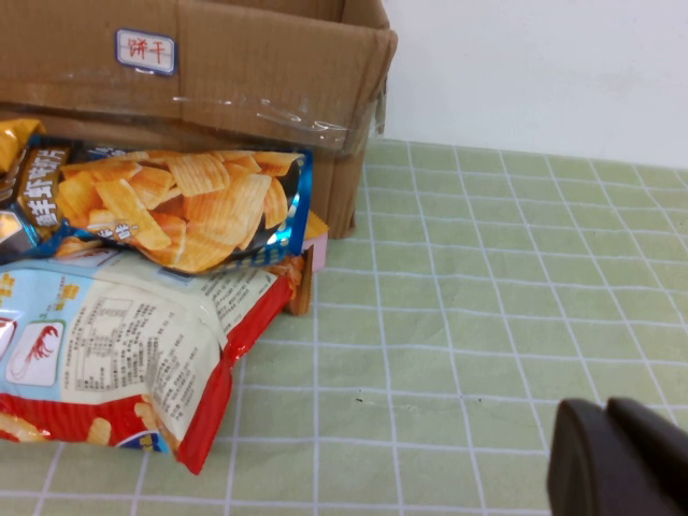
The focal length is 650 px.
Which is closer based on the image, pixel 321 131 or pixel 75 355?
pixel 75 355

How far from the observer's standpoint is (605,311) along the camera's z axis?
20.92 inches

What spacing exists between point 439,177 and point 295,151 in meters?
0.227

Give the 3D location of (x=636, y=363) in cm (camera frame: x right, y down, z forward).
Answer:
(21.8, 6.8, 48.9)

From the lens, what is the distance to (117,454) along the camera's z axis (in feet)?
1.214

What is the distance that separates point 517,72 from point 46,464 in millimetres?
533

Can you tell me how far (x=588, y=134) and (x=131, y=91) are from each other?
475 millimetres

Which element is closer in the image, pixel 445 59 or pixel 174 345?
pixel 174 345

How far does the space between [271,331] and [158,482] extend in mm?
133

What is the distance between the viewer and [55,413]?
0.350m

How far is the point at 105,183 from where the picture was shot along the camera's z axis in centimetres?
38.7

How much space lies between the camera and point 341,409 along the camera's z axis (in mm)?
416

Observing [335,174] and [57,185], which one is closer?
[57,185]

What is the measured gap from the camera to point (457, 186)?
0.646 metres

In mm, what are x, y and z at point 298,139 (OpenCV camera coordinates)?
(-32, -95, 465)

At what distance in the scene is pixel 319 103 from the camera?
44.6 cm

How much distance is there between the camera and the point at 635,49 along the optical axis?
63.2 cm

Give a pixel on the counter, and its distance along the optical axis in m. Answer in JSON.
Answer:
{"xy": [484, 323], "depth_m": 0.499}
